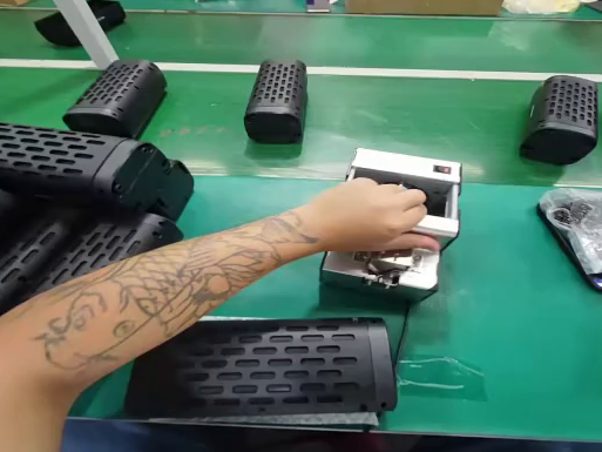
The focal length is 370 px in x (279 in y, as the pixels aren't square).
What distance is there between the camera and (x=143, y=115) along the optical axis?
2.242 feet

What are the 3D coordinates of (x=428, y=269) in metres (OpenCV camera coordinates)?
(0.140, 0.061, 0.419)

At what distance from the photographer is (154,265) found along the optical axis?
298 mm

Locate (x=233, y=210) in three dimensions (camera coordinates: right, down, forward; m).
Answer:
(-0.100, -0.034, 0.568)

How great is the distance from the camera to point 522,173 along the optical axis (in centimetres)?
59.0

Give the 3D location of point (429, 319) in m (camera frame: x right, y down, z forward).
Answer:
(0.155, 0.144, 0.469)

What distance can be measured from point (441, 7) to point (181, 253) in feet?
4.011

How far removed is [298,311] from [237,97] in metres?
0.578

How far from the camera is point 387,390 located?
1.149 ft

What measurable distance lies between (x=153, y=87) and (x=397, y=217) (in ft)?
2.099

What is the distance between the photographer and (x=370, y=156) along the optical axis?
416mm

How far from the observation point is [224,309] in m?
0.503

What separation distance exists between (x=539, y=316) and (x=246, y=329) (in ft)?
1.124

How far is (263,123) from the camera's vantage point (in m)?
0.602

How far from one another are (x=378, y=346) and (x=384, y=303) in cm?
12.3

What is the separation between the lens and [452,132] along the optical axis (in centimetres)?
65.8

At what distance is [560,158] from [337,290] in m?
0.466

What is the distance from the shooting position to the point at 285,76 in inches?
24.74
